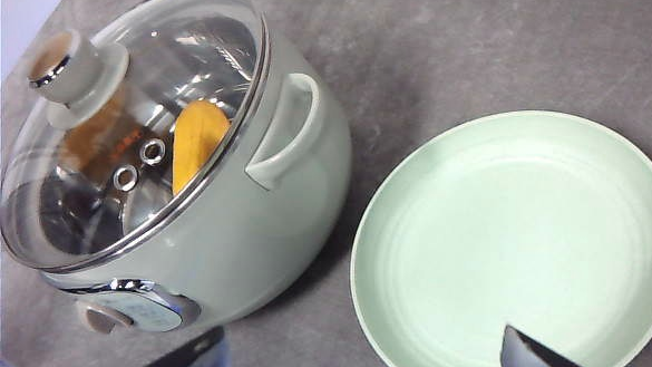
**Someone sees this photo directly on a screen. Which half, left or right, should they look at to find the lid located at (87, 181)?
(A) right
(B) left**
(B)

**If a tool sits on the right side of the lid in the camera's view and pushes it sideways, will the lid move away from the gripper?
(A) yes
(B) no**
(A)

